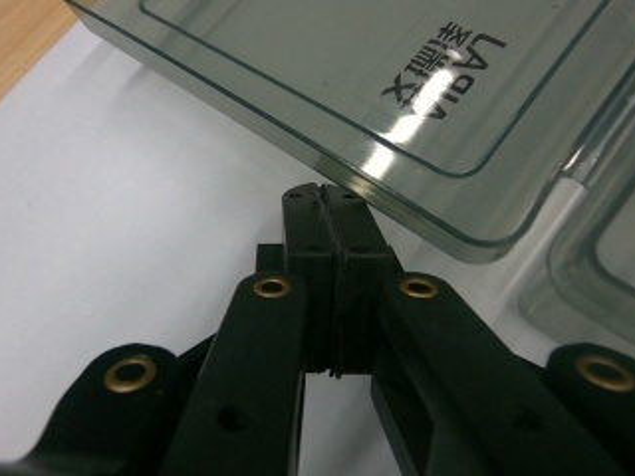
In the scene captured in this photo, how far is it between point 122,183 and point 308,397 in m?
0.087

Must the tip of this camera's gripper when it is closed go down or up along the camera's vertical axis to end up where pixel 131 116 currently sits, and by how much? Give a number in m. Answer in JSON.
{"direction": "up", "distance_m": 0.042}

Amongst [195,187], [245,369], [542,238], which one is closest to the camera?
[245,369]

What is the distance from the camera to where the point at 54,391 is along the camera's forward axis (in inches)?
4.35

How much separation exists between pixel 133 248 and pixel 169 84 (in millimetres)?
58

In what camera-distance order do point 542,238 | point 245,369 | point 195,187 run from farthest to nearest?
1. point 195,187
2. point 542,238
3. point 245,369

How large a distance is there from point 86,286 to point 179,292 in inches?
1.17

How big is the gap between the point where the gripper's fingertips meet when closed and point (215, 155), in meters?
0.045

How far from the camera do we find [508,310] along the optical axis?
0.100 m

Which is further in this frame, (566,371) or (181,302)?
(181,302)

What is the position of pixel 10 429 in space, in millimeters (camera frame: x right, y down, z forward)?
(-82, 51, 109)

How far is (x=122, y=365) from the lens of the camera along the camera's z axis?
2.38 inches

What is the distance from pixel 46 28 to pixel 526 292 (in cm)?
22.2

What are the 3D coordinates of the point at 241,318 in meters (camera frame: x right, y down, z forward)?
(-0.013, 0.013, 0.070)

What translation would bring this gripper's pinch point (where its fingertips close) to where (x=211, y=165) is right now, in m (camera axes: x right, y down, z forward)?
(-0.034, -0.024, 0.015)

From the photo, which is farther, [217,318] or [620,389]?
[217,318]

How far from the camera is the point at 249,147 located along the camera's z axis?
0.126m

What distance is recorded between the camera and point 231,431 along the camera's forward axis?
49 mm

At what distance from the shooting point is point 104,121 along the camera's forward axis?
0.139 m

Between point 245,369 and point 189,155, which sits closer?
point 245,369

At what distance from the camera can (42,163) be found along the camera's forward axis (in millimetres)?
138

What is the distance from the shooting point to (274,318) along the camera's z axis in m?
0.070

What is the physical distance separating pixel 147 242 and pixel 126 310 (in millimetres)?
20

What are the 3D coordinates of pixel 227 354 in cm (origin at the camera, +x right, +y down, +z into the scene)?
(-1.3, 1.7, 6.2)

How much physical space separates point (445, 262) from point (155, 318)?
7.5 cm

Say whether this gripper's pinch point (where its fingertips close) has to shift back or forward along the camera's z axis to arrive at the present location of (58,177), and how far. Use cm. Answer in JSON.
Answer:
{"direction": "forward", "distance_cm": 2.3}

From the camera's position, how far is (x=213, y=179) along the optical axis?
0.125 metres
